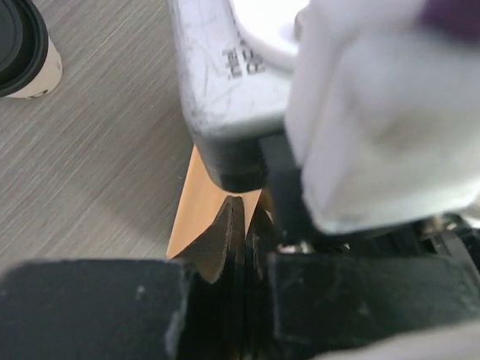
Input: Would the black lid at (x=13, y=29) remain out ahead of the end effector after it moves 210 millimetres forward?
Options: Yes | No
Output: No
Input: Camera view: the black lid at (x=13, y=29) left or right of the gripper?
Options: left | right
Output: left
